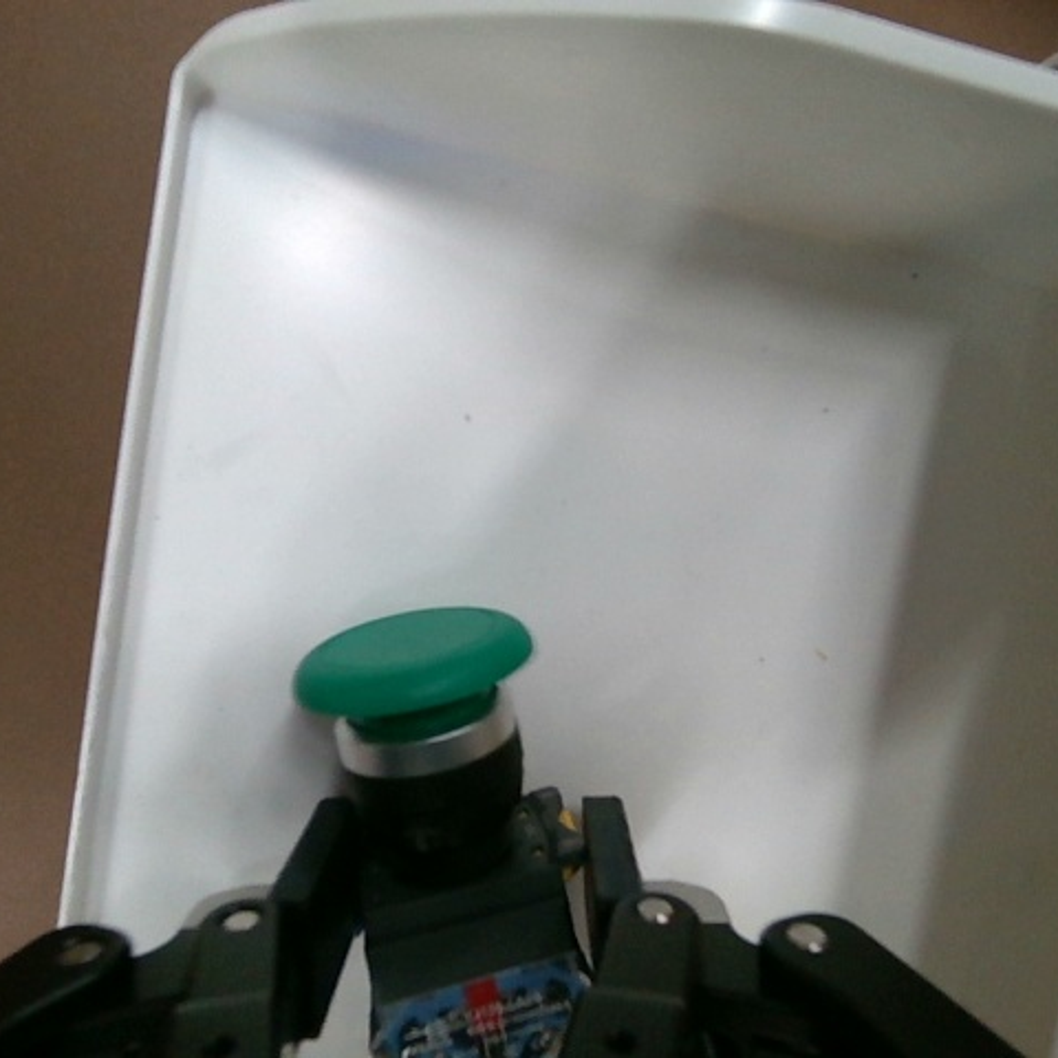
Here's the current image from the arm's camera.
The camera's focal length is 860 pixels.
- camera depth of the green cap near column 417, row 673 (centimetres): 12.0
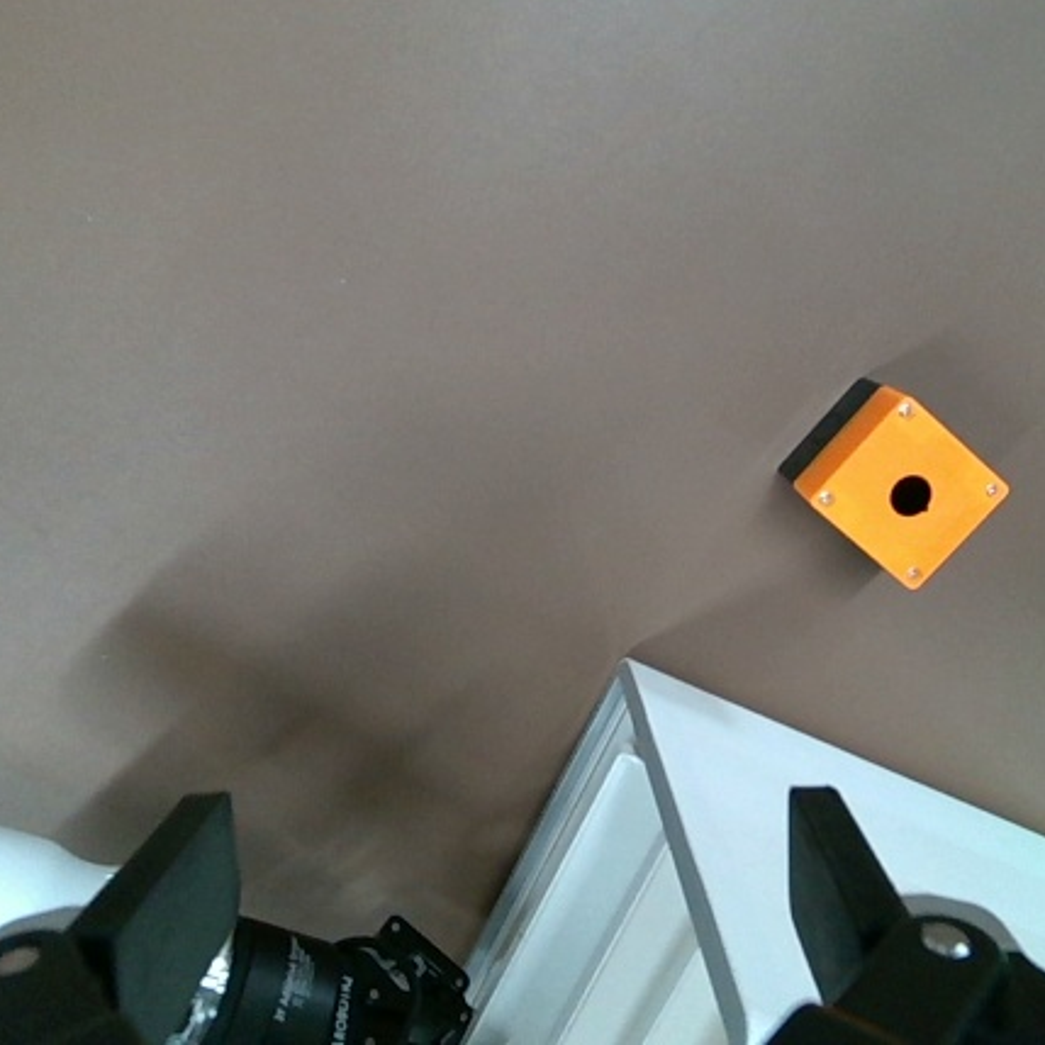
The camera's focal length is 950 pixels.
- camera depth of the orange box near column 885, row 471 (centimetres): 46.8
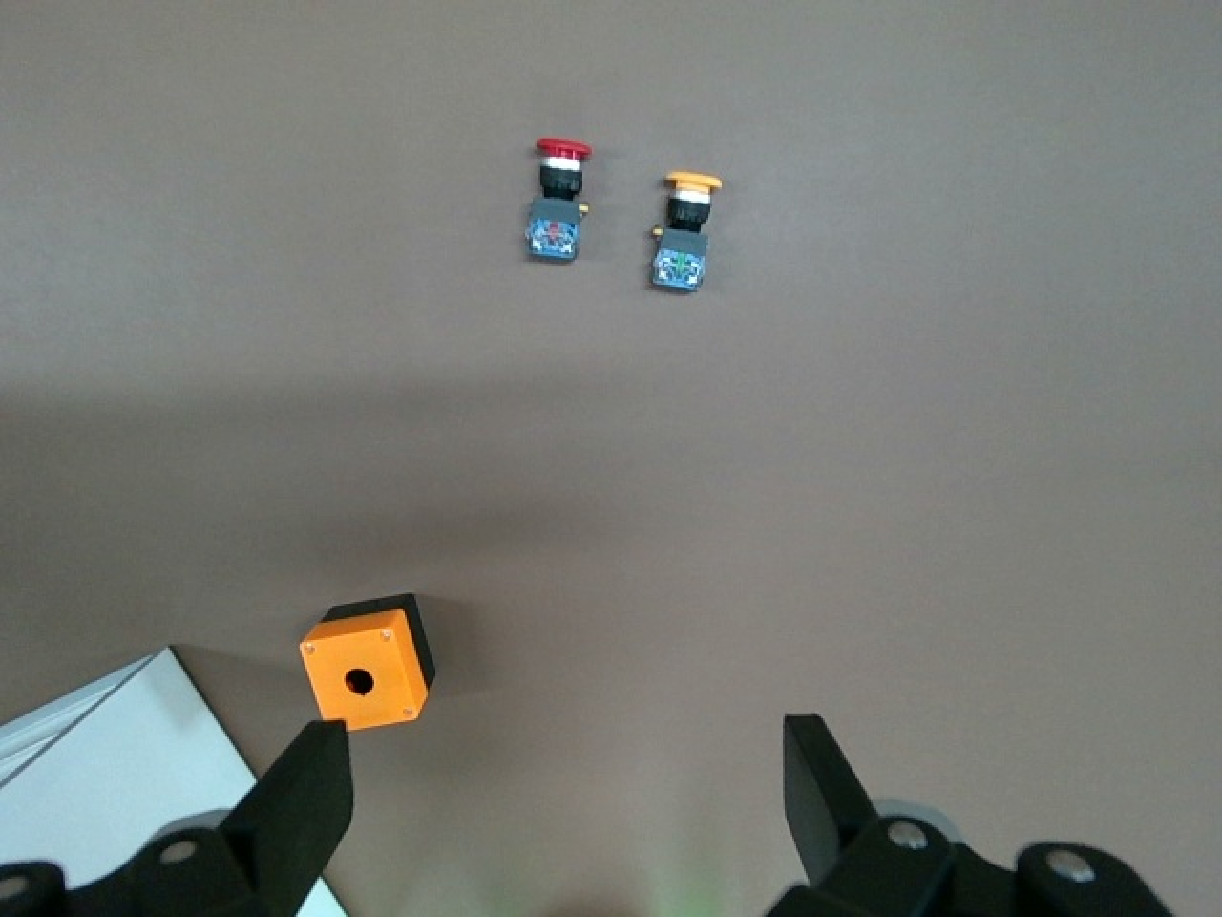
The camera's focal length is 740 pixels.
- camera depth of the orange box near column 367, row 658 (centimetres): 54.0
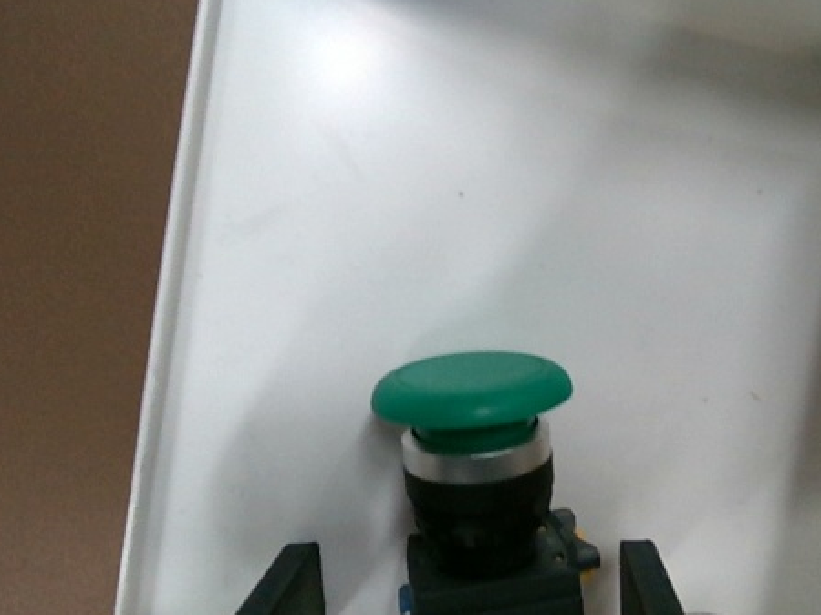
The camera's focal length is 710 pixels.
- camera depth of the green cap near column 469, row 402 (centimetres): 12.0
